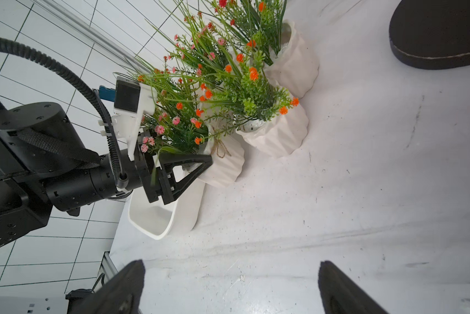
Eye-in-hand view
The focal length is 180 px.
- How should I move, left or right, to get my gripper in line with the pink-flowered gypsophila pot located at [294, 69]?
- right
- camera image wise should i go up or down to be aiming at the pink-flowered gypsophila pot located at [294, 69]
- up
- Tell me whether the jaws would still fall short of the pink-flowered gypsophila pot located at [294, 69] once pushed 160 mm along their axis.
- yes
